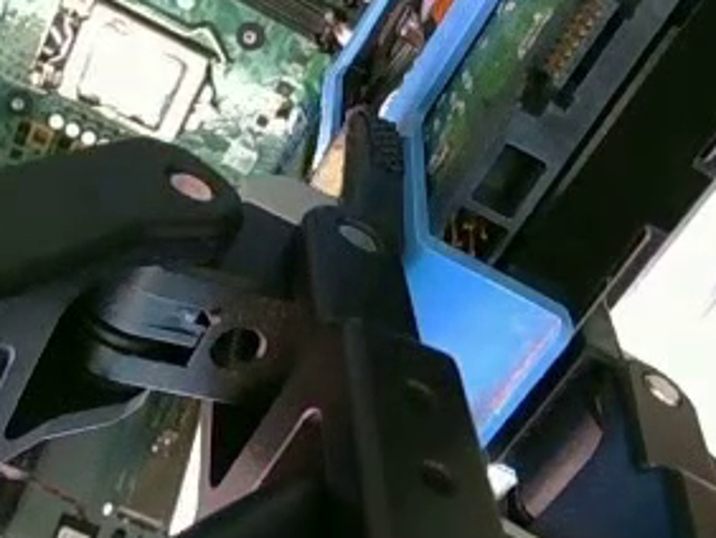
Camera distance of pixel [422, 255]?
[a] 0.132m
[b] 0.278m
[a] 0.132m
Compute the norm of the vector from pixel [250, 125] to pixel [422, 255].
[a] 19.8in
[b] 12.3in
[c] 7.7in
[b] 12.3in
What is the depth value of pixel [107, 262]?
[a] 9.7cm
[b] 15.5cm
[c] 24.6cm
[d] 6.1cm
[a] 9.7cm
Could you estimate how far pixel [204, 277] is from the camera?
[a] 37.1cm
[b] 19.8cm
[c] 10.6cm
[c] 10.6cm
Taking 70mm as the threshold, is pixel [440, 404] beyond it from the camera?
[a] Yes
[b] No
[a] Yes
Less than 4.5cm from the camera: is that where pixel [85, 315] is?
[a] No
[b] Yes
[a] No
